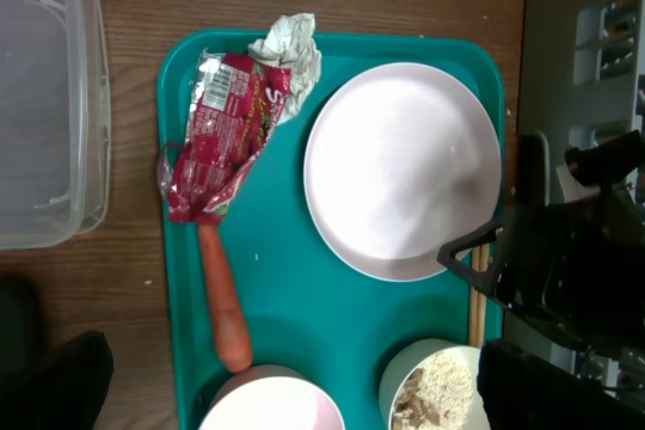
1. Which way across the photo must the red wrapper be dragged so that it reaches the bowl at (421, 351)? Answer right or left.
right
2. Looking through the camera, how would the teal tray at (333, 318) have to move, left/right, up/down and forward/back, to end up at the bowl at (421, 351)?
right by 76 mm, down by 27 mm, back by 10 mm
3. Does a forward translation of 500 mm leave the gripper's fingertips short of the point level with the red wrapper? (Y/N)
N
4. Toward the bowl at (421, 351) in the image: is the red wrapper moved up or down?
down
